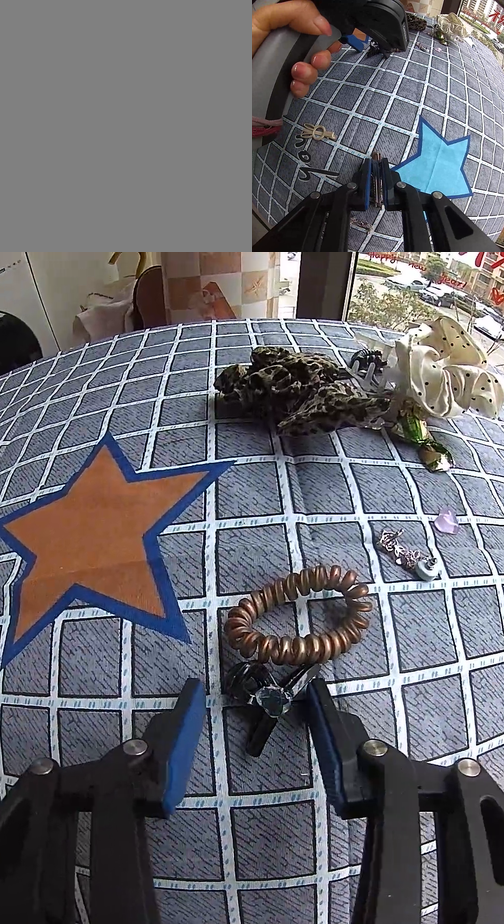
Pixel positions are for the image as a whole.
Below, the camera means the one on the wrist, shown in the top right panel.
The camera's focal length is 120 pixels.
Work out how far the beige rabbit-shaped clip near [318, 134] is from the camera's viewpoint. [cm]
Approximately 13.3 cm.
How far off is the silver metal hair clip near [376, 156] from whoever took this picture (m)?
That's 0.124 m.
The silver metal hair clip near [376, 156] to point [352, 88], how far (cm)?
9.5 cm or so.
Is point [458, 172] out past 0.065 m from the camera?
yep
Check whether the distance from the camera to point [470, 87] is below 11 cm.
nope
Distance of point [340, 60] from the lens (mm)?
174 mm.
